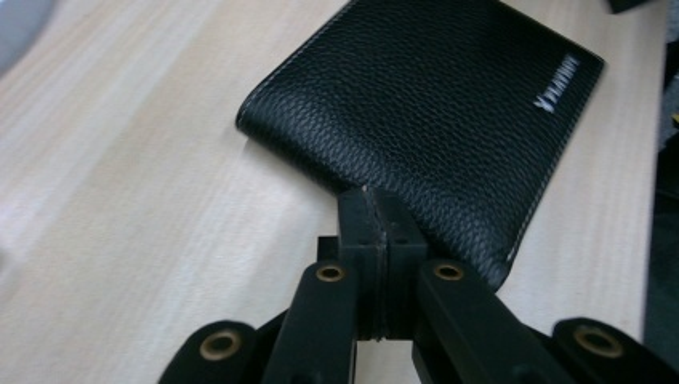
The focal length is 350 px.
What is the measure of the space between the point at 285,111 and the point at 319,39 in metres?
0.036

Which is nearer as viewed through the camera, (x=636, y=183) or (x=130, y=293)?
(x=130, y=293)

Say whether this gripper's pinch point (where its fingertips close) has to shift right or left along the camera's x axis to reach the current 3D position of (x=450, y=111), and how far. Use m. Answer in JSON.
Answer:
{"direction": "right", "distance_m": 0.031}

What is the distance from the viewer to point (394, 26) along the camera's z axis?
5.57 inches

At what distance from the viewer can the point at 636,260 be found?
0.406ft

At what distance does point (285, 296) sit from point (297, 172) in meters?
0.045

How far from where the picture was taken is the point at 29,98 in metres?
0.134

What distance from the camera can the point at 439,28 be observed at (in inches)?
5.64

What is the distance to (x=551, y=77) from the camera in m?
0.138

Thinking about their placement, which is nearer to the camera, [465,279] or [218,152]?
[465,279]

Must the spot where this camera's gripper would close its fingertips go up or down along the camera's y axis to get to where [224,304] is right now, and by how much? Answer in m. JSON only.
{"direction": "down", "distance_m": 0.029}

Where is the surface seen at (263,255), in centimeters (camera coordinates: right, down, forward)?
(-2.6, 2.1, 11.7)

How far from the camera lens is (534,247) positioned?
0.123m

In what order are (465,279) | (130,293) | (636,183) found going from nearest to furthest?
(465,279)
(130,293)
(636,183)

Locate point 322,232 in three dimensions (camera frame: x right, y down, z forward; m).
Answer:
(-0.006, 0.014, 0.121)

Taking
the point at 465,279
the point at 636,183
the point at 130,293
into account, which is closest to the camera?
the point at 465,279

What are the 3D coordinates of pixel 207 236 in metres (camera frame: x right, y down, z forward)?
(-0.045, 0.015, 0.119)

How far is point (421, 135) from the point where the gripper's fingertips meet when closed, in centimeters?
3.5

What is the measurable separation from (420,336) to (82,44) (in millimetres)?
172

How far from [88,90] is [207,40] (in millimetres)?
51

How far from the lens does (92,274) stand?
0.366 feet

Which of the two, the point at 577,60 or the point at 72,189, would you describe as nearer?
the point at 72,189

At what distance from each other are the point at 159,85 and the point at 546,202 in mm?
158

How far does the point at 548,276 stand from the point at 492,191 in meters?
0.036

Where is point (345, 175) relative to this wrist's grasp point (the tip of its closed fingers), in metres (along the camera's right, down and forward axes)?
(-0.008, -0.013, 0.003)

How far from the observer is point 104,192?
0.400ft

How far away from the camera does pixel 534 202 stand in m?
0.117
